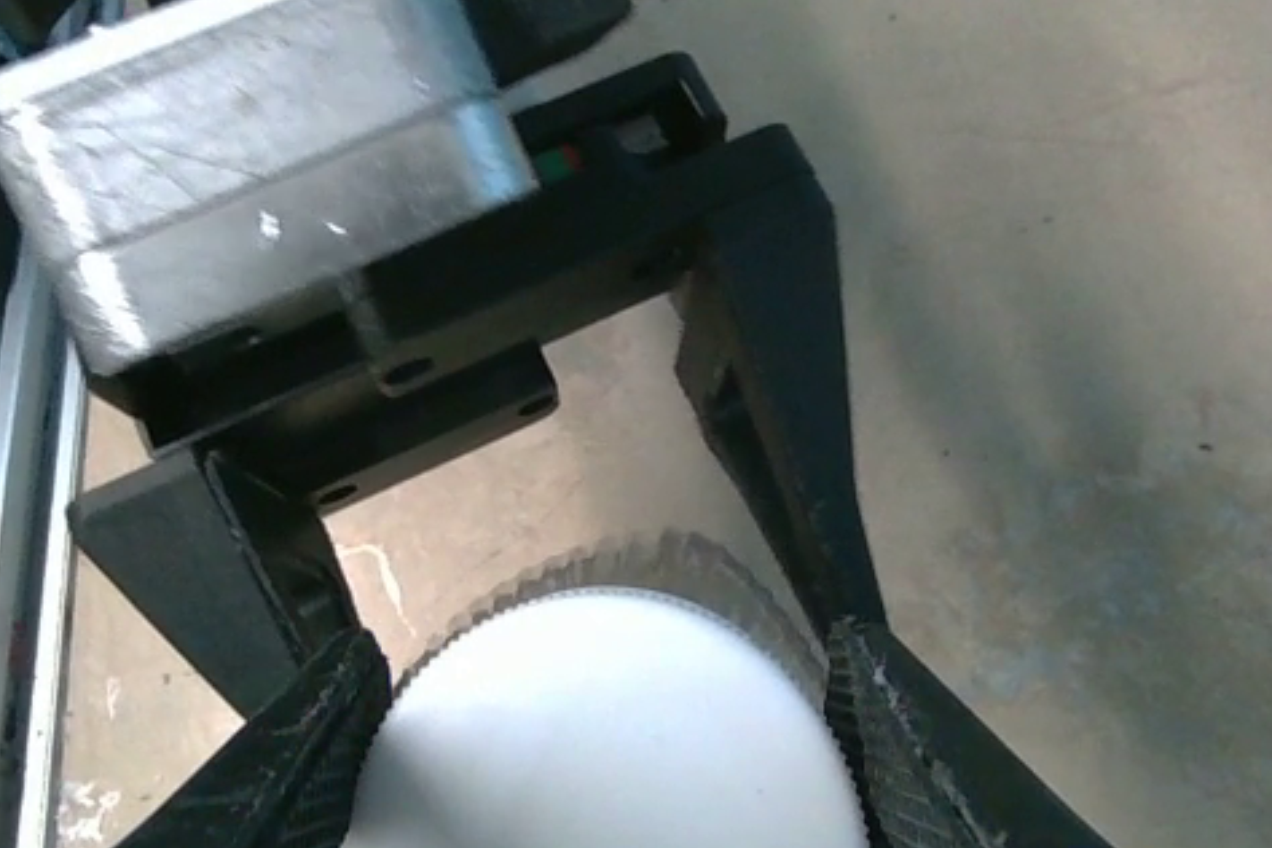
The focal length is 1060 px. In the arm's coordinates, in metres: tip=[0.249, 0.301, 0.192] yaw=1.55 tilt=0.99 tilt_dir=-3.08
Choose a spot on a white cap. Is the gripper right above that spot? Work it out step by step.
White cap: pixel (597, 801)
Where the gripper would land: (612, 682)
Offset right in the image: about 0.001 m
Offset up in the image: about -0.011 m
Image right, in the arm's axes = (cos(yaw), sin(yaw)) = (cos(1.55), sin(1.55)) = (0.021, 1.000)
Image up, in the arm's axes = (-sin(yaw), cos(yaw)) = (-1.000, 0.021)
Move = offset right * image right + offset up * image up = 0.001 * (0.021, 1.000) + (-0.011) * (-1.000, 0.021) = (0.011, 0.001) m
Target = tip + move = (0.249, 0.301) + (0.011, 0.001) = (0.260, 0.302) m
Length of the move = sqrt(0.011^2 + 0.001^2) = 0.011 m
Lined up (within 0.02 m)? 0.011 < 0.02, so yes
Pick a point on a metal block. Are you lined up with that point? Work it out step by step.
Metal block: pixel (248, 156)
Where the gripper would land: (612, 682)
Offset right in the image: about -0.025 m
Offset up in the image: about 0.035 m
Image right, in the arm's axes = (cos(yaw), sin(yaw)) = (cos(1.55), sin(1.55)) = (0.021, 1.000)
Image up, in the arm's axes = (-sin(yaw), cos(yaw)) = (-1.000, 0.021)
Move = offset right * image right + offset up * image up = -0.025 * (0.021, 1.000) + 0.035 * (-1.000, 0.021) = (-0.036, -0.024) m
Target = tip + move = (0.249, 0.301) + (-0.036, -0.024) = (0.213, 0.277) m
Length of the move = sqrt((-0.036)^2 + (-0.024)^2) = 0.043 m
Lined up (within 0.02 m)? 0.043 >= 0.02, so no
